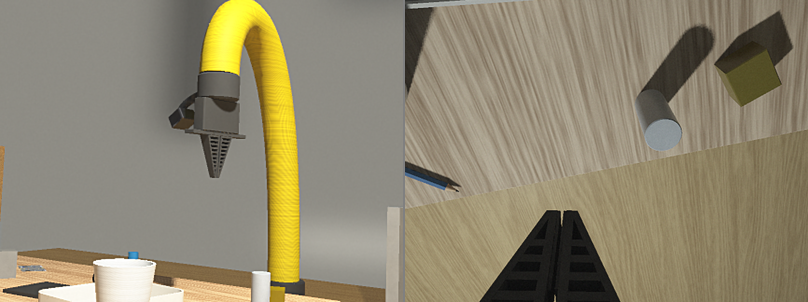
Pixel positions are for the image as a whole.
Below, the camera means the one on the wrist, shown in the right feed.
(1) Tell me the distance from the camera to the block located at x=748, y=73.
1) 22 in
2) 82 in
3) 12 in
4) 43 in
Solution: 3)
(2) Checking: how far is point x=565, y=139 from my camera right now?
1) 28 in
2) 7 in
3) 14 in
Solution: 3)
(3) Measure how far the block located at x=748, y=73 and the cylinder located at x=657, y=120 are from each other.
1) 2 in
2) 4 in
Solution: 2)
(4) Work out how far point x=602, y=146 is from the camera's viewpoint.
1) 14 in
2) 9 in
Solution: 1)
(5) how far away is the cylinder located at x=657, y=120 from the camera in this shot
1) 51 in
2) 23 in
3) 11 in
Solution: 3)
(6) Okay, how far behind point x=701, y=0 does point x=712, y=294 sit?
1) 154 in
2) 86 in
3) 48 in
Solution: 3)
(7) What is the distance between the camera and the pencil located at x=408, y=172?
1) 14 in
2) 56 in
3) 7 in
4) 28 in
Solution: 1)
